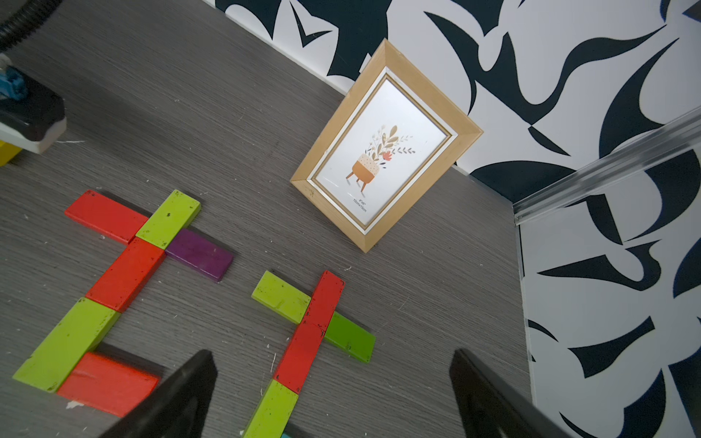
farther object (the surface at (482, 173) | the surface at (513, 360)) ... surface at (482, 173)
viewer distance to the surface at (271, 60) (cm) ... 45.0
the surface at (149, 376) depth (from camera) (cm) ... 20.5
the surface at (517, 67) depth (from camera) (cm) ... 39.8
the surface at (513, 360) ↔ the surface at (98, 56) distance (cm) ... 71.6
